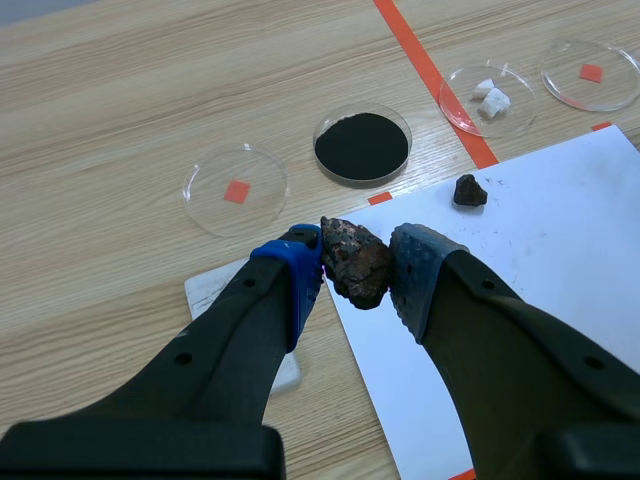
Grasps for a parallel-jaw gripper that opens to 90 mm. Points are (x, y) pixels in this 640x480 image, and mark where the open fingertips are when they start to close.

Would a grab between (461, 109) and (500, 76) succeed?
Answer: Yes

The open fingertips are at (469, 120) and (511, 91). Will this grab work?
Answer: Yes

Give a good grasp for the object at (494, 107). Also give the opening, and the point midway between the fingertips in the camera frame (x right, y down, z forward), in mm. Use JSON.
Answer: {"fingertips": [[468, 111], [507, 93]], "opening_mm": 45, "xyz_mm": [155, -137, 368]}

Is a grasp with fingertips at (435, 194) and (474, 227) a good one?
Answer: No

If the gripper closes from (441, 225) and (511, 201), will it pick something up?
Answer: No

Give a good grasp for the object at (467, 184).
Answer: [[451, 213], [481, 183]]

